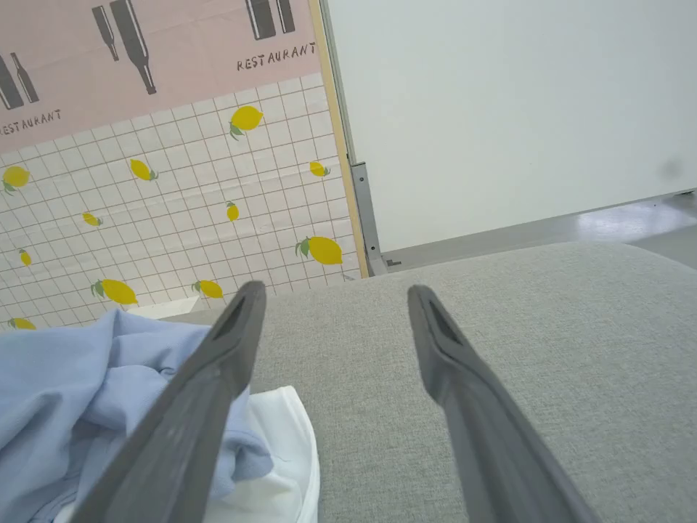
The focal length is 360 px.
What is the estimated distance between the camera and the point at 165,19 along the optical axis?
2.287 feet

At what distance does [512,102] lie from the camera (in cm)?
98.4

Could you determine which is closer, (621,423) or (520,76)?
(621,423)

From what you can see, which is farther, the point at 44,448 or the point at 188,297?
the point at 188,297

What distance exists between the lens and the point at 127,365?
235 mm

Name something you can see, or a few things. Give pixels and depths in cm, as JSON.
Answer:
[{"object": "shirt", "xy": [55, 377], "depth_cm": 21.3}]

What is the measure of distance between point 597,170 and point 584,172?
0.04 metres

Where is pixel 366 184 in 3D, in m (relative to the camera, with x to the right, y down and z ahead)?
(0.050, -0.216, 1.012)

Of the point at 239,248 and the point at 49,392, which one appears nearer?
the point at 49,392

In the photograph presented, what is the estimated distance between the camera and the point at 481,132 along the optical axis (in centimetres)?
101.2

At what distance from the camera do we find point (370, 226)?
3.504ft

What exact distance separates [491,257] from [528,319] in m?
0.14

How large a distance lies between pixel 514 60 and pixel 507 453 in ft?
3.64

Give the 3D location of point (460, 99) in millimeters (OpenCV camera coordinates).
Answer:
(299, -433, 970)

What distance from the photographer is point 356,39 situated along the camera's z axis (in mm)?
890

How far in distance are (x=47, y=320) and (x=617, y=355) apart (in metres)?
1.30

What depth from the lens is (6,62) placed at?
2.269 feet

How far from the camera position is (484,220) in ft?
3.70
